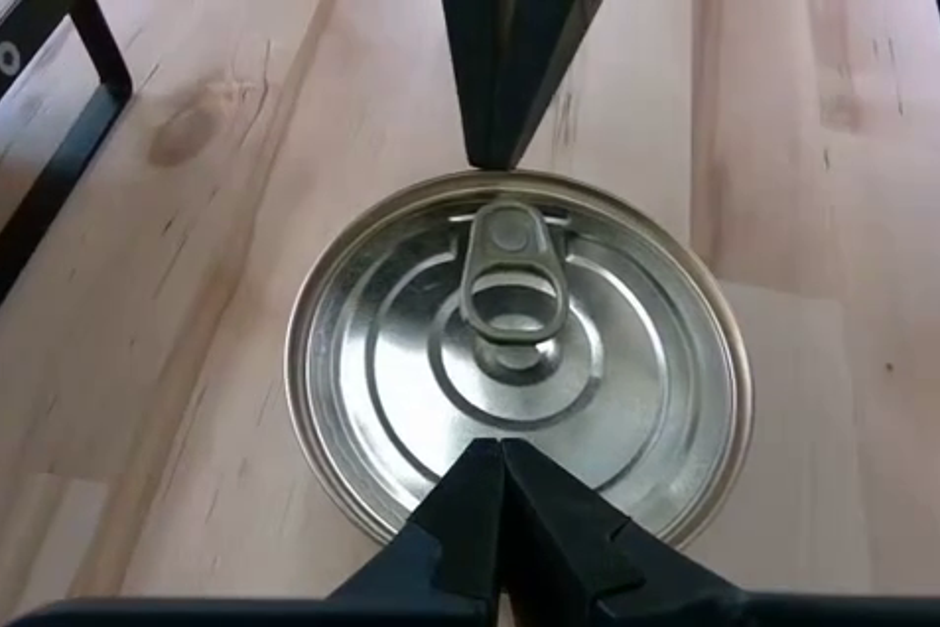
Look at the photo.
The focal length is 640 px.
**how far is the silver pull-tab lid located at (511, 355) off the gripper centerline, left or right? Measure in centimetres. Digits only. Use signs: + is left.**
-0.2

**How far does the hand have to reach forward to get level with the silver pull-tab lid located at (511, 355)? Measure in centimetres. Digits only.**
1.5

